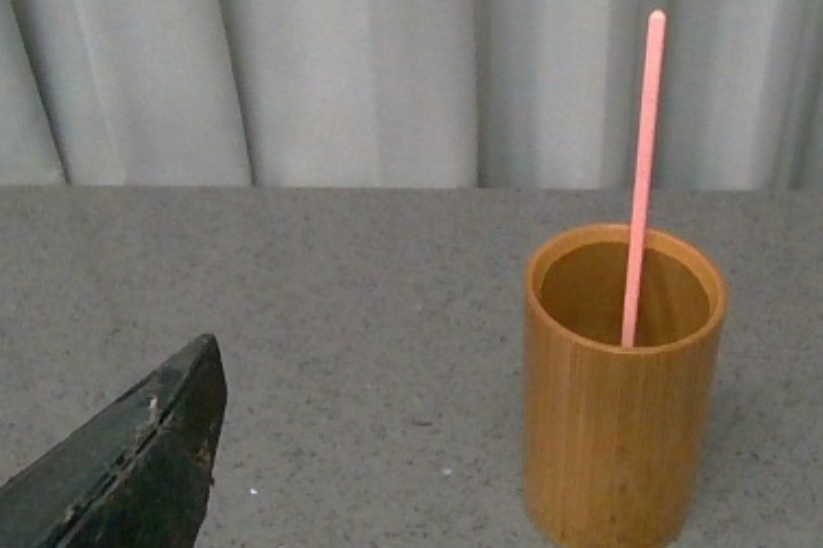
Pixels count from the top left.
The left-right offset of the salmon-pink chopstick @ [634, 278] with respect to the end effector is two inches to the right.
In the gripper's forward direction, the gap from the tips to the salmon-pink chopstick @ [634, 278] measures nine inches.
